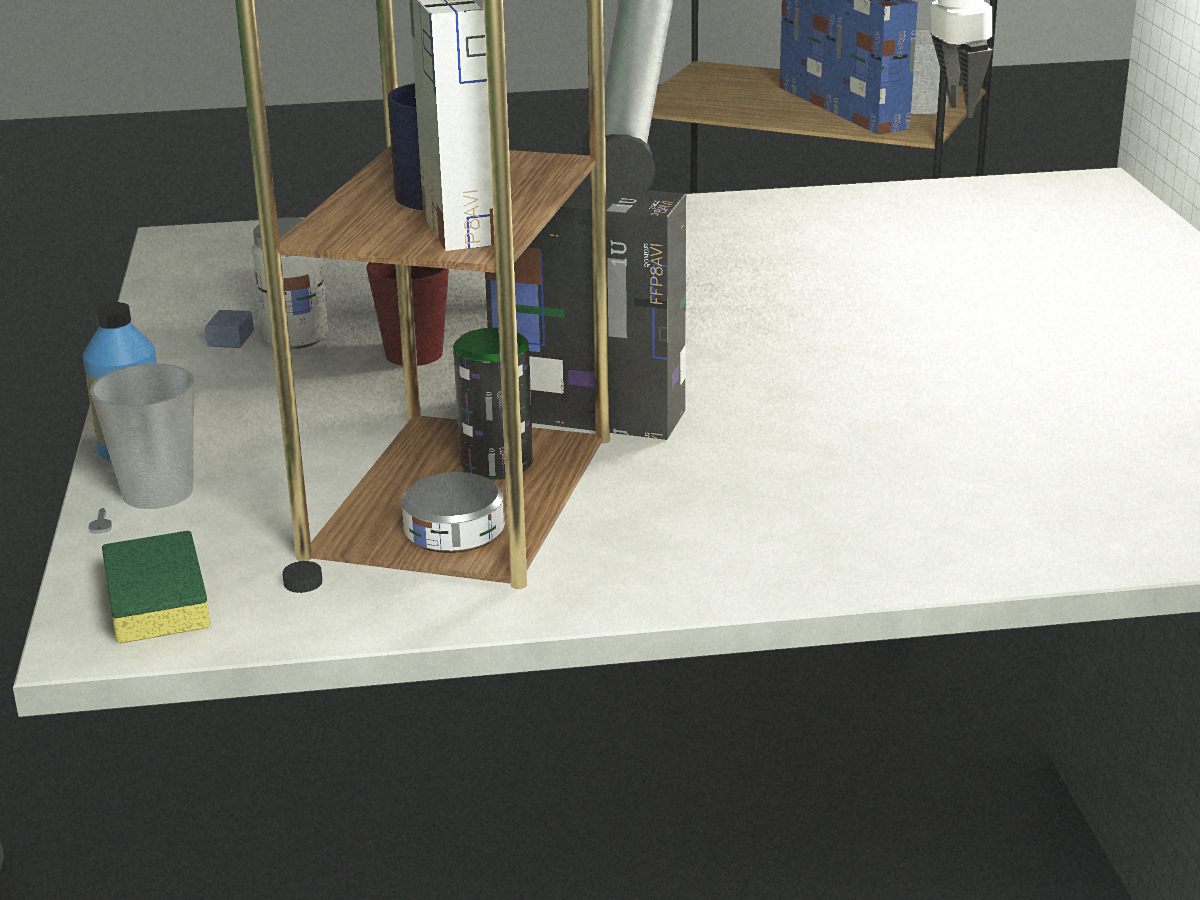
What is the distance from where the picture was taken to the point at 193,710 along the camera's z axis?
295.5cm

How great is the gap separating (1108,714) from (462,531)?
54.28 inches

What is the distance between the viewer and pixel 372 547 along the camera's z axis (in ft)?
4.965

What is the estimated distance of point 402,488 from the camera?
5.264ft

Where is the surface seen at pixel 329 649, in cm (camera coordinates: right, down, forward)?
(-20.7, 15.2, 138.8)

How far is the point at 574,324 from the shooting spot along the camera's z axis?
1667 mm

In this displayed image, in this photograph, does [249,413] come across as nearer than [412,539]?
No

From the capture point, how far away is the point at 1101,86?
6.039m

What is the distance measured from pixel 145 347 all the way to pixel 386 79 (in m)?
0.329

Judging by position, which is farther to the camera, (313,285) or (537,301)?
(313,285)

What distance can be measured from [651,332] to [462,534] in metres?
0.283

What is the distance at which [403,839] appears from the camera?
265.7 cm

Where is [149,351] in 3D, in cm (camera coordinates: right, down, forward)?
(-40.9, -8.9, 164.9)

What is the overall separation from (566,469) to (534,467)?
0.029 meters

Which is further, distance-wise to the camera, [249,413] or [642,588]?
[249,413]

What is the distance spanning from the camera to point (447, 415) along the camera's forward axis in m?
1.747

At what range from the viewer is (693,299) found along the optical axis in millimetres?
1994
